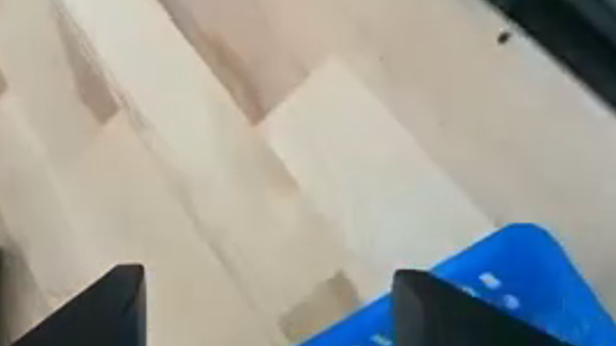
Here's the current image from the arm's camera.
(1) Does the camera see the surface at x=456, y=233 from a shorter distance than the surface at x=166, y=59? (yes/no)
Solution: Yes
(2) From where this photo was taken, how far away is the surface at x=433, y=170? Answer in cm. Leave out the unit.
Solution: 27
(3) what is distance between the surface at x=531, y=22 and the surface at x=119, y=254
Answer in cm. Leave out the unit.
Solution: 19
